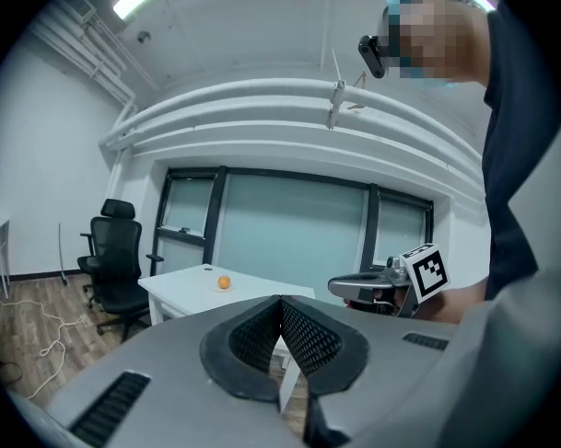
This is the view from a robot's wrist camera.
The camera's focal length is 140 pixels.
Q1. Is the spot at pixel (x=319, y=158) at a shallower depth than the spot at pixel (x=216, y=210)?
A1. Yep.

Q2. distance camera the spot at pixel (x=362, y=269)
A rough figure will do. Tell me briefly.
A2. It's roughly 1.3 metres from the lens.

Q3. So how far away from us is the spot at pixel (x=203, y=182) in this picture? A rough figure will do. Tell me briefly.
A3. 1.6 metres, roughly.

